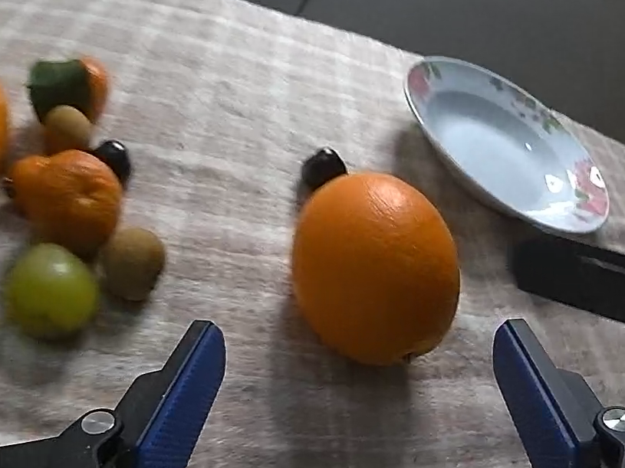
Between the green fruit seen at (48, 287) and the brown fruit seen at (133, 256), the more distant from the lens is the brown fruit.
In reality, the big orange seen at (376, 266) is 60 millimetres wide.
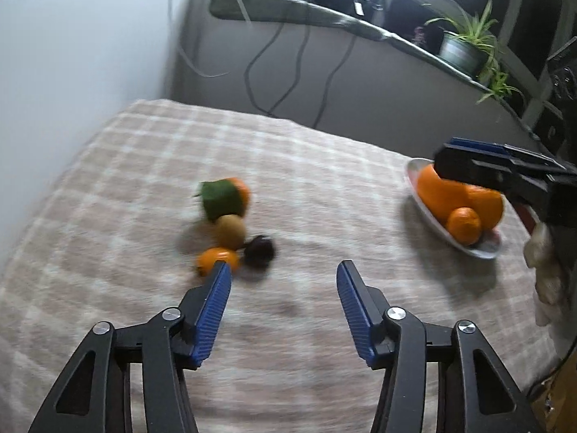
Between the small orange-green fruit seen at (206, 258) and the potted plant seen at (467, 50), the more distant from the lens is the potted plant.
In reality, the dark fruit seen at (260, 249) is 23 millimetres wide.
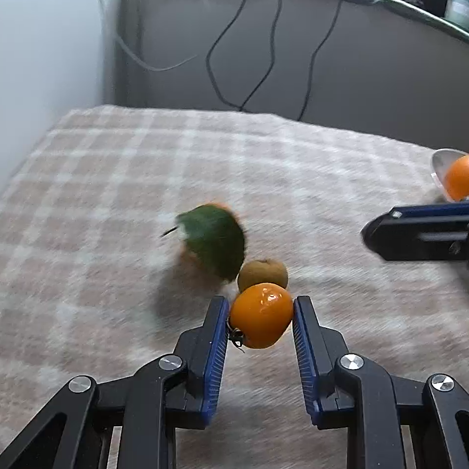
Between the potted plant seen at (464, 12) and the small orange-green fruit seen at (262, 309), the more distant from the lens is the potted plant.
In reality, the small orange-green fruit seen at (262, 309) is 22 millimetres wide.
